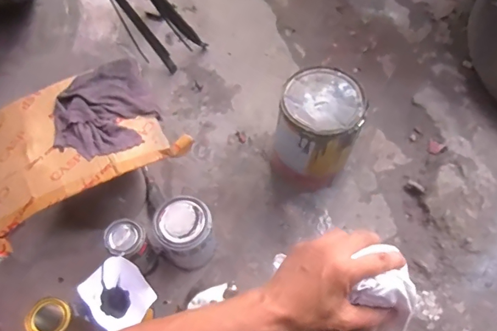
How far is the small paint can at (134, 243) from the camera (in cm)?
81.9
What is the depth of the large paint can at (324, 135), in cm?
89.3
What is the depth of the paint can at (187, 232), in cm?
83.8
